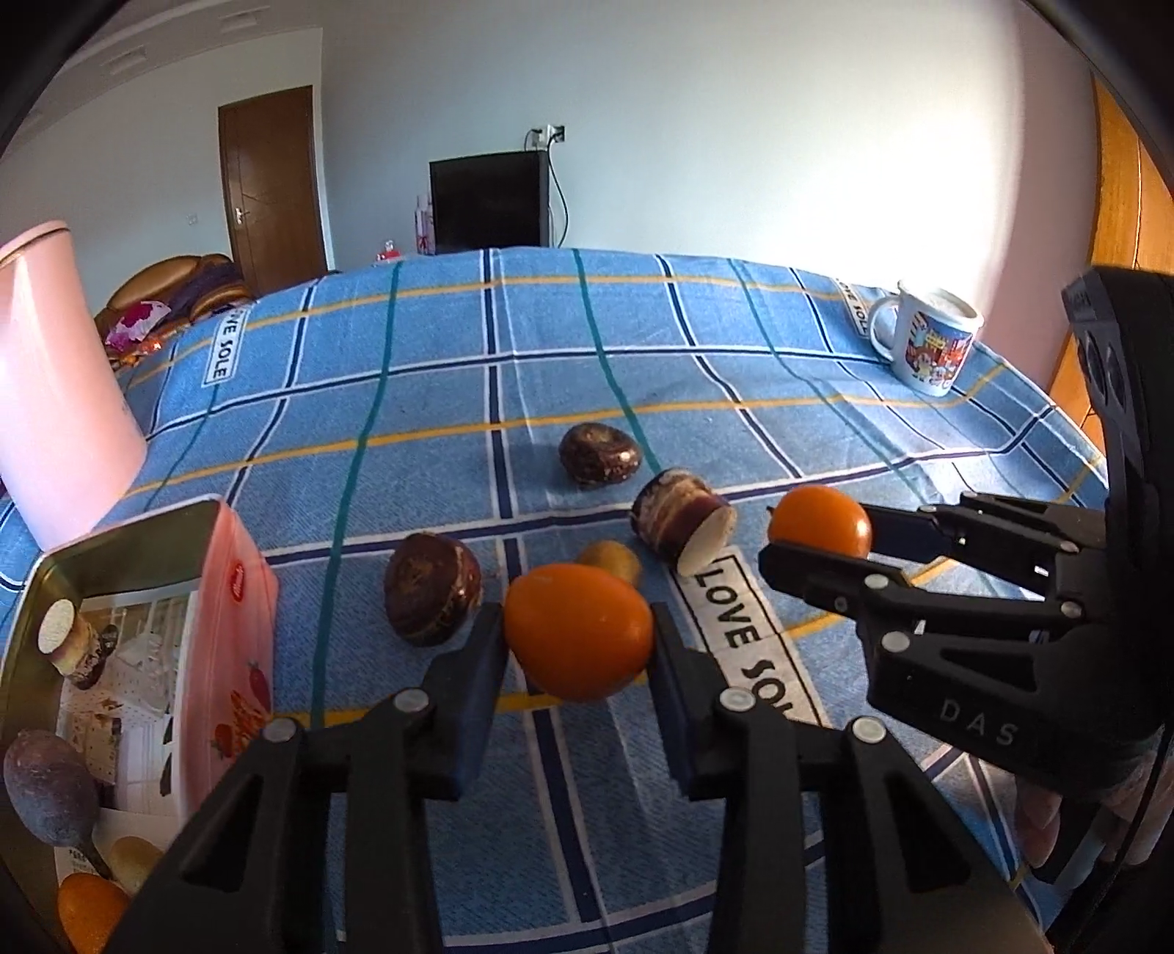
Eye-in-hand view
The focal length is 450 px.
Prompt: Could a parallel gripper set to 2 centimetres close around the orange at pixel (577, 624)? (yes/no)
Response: No.

